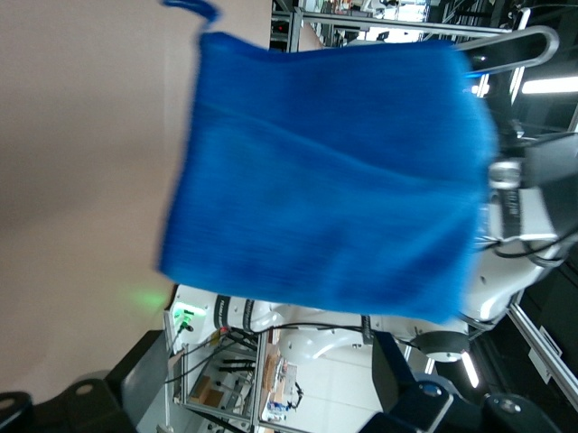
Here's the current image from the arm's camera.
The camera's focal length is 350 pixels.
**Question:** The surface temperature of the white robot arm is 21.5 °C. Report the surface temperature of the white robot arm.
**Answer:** The surface temperature of the white robot arm is 21.5 °C.

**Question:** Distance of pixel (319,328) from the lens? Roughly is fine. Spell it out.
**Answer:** Seventy-nine centimetres.

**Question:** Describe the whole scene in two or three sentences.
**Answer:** A blue cloth hangs in front of the camera, covering much of the view, with two dark gripper fingers at the bottom edge. Behind it are a white robot arm with black cables, metal framing and bright lights. A plain beige surface fills the left side.

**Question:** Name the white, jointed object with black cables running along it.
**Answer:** A robot arm

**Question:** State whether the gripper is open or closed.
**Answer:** Open

